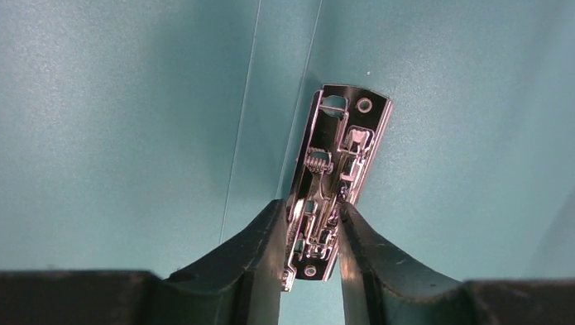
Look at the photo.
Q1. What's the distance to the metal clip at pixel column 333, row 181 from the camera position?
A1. approx. 0.148 m

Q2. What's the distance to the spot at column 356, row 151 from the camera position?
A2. approx. 0.143 m

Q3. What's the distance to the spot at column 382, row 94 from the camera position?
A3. approx. 0.140 m

